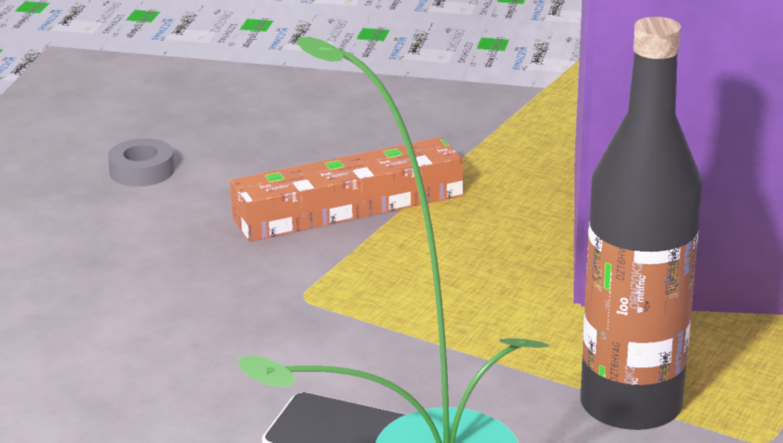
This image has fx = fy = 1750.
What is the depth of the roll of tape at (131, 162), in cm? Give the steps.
True size ≈ 6.0 cm
Edge pixels: (108, 162), (174, 162)
Size in the image = 174 - 108 = 66 px
Distance = focal length * true size / size in the image = 1750 * 6.0 / 66 = 159.1 cm
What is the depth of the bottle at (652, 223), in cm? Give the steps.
True size ≈ 7.5 cm
Edge pixels: (590, 218), (698, 227)
Size in the image = sqrt((698 - 590)^2 + (227 - 218)^2) = 108 px
Distance = focal length * true size / size in the image = 1750 * 7.5 / 108 = 121.5 cm
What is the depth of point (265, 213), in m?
1.502
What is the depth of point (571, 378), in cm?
132.7
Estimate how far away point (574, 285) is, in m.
1.410
